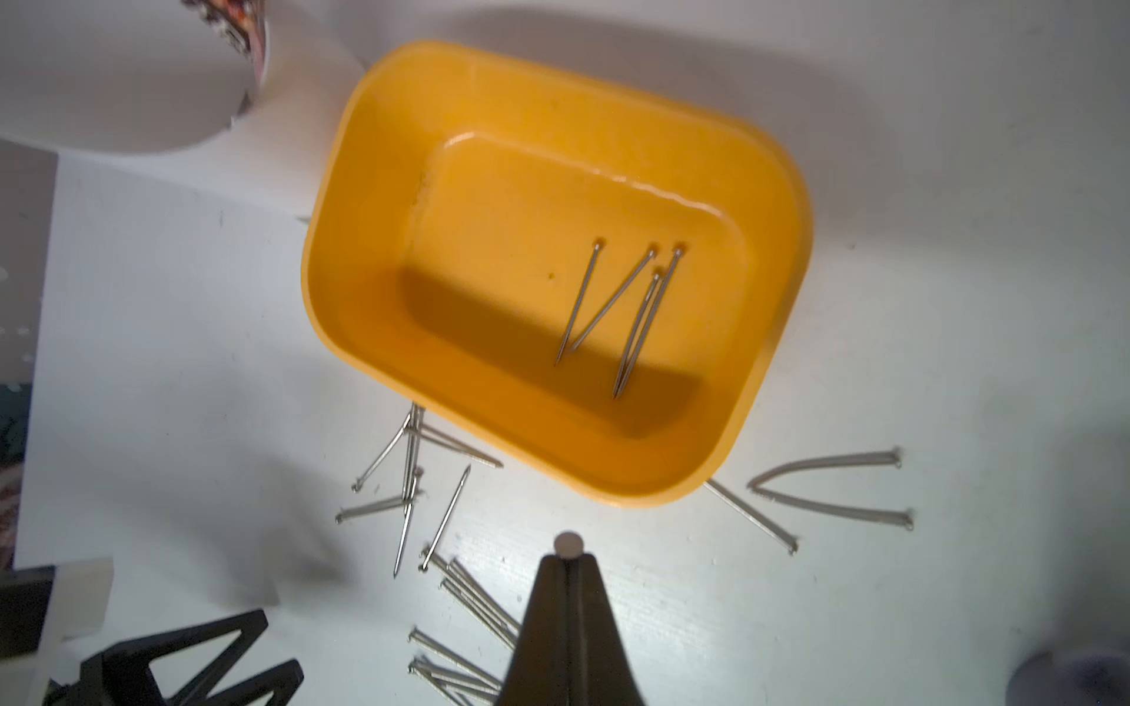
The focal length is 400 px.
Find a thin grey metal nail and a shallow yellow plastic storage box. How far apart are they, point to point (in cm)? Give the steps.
Thin grey metal nail: at (598, 243), depth ~ 24.2 cm
Shallow yellow plastic storage box: at (496, 160), depth ~ 25.9 cm
Offset in the image plane ~ 8.5 cm
Depth offset = 25.9 - 24.2 = 1.7 cm
Distance = sqrt(offset in the image plane**2 + depth offset**2) = sqrt(8.5**2 + 1.7**2) = 8.7 cm
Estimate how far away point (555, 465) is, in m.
0.184
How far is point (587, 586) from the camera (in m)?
0.081
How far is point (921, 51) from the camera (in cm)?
20.2
